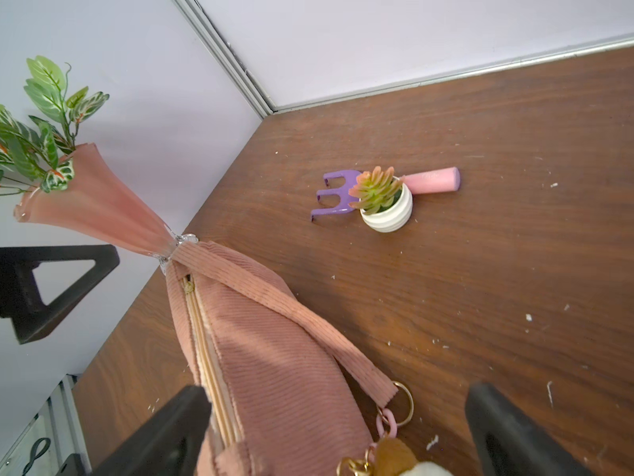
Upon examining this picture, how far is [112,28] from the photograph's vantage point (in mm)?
566

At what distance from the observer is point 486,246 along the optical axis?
26.7 cm

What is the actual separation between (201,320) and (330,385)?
12.6 centimetres

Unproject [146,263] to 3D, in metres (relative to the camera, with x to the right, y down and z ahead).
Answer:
(-0.404, 0.058, 0.653)

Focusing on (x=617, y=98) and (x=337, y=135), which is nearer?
(x=617, y=98)

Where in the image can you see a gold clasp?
[350,464]

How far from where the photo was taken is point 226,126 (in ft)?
2.439

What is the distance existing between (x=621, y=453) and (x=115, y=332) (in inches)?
29.92

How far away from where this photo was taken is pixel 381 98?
0.526 m

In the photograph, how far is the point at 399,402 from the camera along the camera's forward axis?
0.238 meters

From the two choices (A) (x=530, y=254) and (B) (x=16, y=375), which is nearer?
(A) (x=530, y=254)

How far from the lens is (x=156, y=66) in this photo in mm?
623

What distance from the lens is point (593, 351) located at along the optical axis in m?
0.181

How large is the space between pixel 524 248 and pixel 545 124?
16.3 cm

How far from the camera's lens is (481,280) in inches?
9.99

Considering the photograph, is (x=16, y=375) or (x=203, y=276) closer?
(x=203, y=276)

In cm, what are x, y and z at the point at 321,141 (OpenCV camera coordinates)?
(1.1, -18.9, 56.2)

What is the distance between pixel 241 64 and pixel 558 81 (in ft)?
2.273
